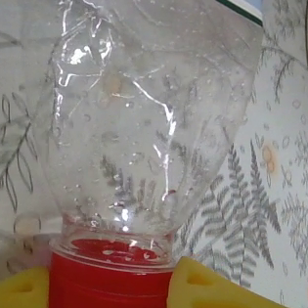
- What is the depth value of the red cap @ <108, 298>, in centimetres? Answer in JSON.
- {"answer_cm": 8.0}
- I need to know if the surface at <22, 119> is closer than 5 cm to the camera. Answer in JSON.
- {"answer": false}
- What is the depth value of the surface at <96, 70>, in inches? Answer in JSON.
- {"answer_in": 3.6}
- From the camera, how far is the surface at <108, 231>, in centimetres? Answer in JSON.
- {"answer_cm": 9.1}
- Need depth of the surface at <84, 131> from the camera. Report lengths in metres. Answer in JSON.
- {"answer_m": 0.093}
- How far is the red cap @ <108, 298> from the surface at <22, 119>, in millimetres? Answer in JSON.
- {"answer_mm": 53}
